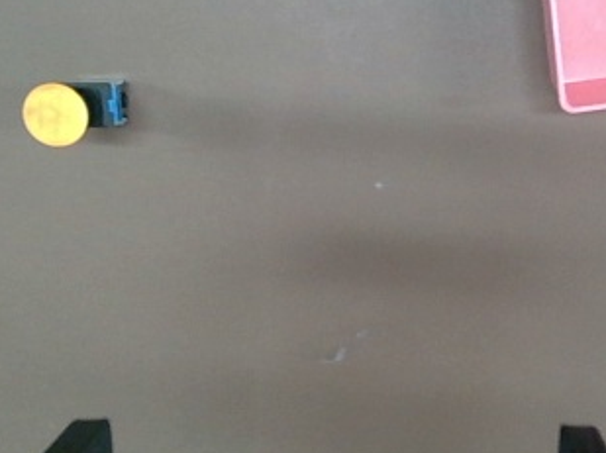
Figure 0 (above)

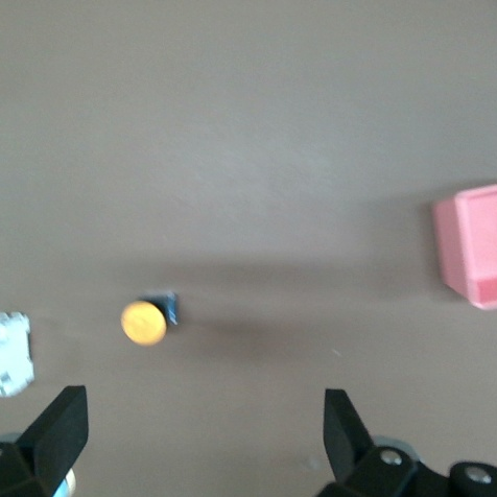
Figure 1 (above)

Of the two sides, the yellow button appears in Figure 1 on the left.
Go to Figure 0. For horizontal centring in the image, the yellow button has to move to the right.
